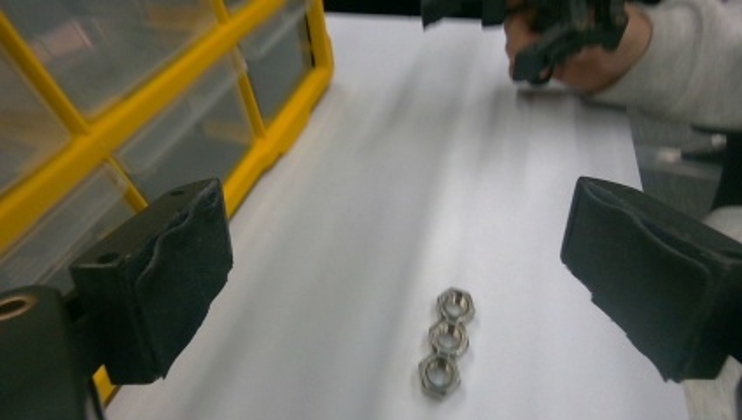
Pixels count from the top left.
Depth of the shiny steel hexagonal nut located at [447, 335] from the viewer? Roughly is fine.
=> 23 centimetres.
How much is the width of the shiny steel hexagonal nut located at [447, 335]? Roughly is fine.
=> 2 centimetres.
